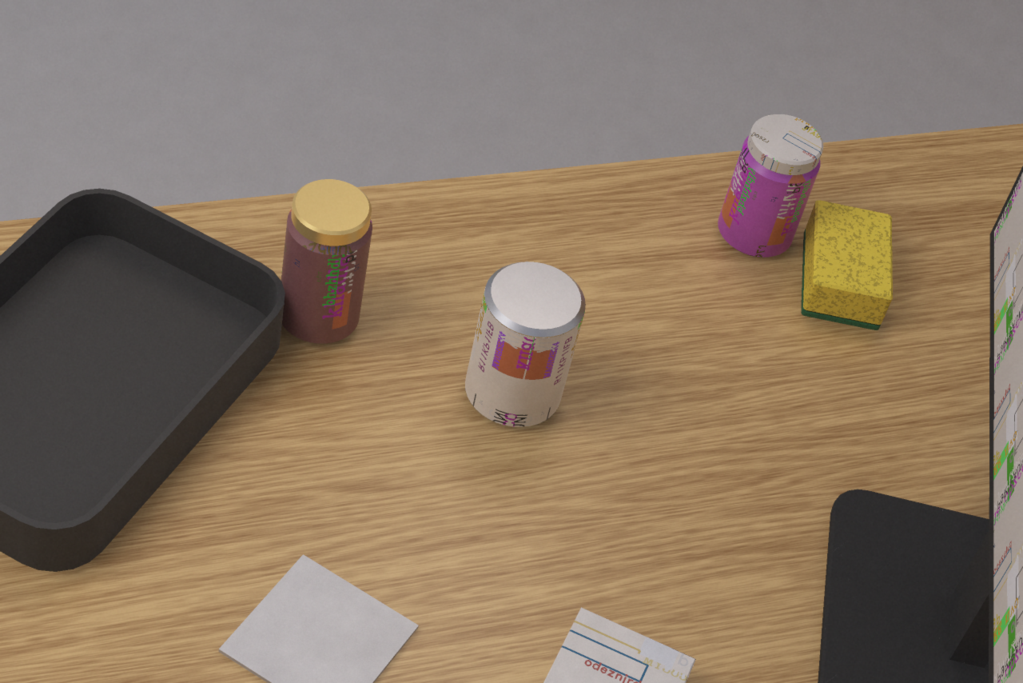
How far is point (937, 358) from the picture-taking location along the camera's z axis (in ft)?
5.166

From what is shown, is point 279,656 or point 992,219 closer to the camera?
point 279,656

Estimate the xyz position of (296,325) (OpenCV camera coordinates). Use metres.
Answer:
(-0.162, -0.012, 1.464)

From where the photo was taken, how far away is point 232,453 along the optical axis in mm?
1398

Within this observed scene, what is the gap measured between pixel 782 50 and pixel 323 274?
5.213 ft

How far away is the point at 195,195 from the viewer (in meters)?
2.473

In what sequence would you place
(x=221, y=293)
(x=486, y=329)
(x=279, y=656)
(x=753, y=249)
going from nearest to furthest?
(x=279, y=656) < (x=486, y=329) < (x=221, y=293) < (x=753, y=249)

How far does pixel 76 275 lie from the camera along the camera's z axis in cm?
148.4

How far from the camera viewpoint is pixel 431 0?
281.2cm

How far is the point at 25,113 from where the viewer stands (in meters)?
2.524

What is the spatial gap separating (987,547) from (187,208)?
0.674 m

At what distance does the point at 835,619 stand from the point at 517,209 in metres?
0.449

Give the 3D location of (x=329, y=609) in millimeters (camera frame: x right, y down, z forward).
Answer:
(-124, 182, 1319)

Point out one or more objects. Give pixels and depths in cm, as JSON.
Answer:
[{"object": "tray", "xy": [115, 365], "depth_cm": 143.1}, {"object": "jar", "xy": [325, 261], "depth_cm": 140.6}]

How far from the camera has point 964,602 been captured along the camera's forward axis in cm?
136.1

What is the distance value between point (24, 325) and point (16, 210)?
1007 millimetres

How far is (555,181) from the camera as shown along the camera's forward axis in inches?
64.70

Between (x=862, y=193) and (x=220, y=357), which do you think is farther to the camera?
(x=862, y=193)
